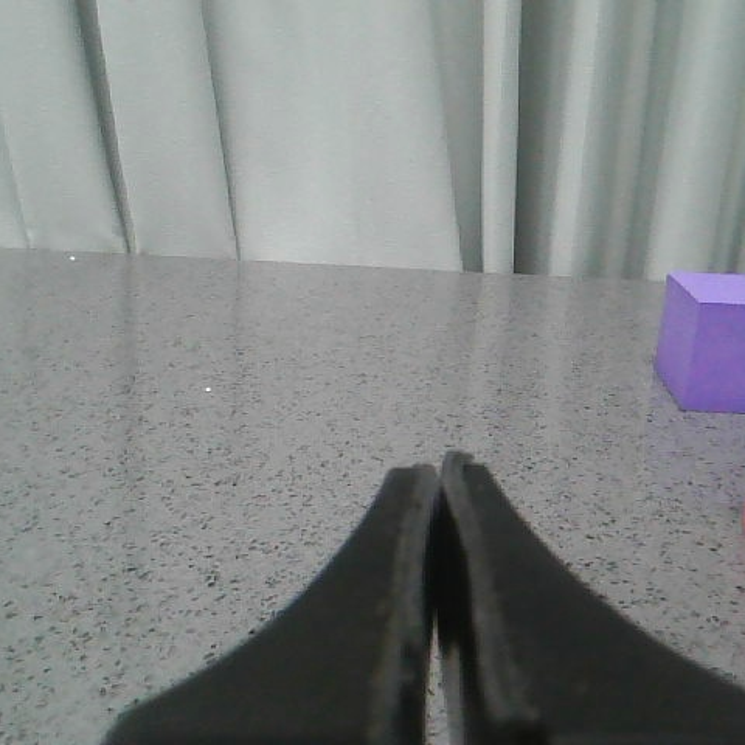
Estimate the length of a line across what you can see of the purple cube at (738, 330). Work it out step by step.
Actual size ≈ 7.7 cm
Opposite edges: (734, 412), (742, 276)
Size in pixels = √((742 - 734)² + (412 - 276)²) = 136 px
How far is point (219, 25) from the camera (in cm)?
61.1
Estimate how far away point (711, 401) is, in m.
0.396
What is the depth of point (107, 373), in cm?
42.2
